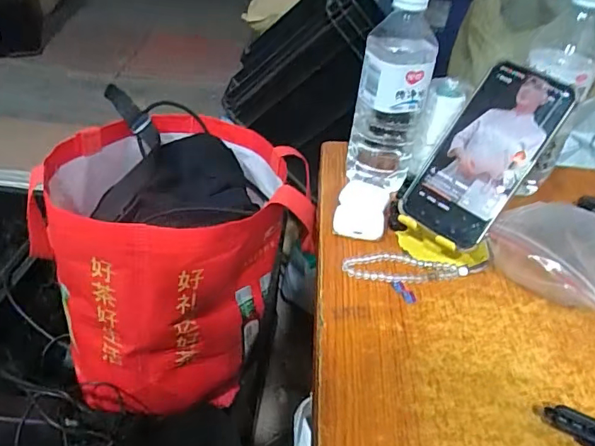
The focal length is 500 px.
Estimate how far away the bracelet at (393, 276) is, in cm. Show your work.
Opposite edges: (341, 268), (468, 268)
Actual span parallel to the image plane ~ 11.5 cm
Apparent span = 468 - 341 = 127 px
Depth = focal length * actual span / apparent span = 500 * 11.5 / 127 = 45.3 cm
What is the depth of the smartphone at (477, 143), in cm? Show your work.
Opposite edges: (544, 74), (433, 233)
Actual span parallel to the image plane ~ 17.4 cm
Apparent span = sqrt((544 - 433)**2 + (233 - 74)**2) = 194 px
Depth = focal length * actual span / apparent span = 500 * 17.4 / 194 = 44.8 cm
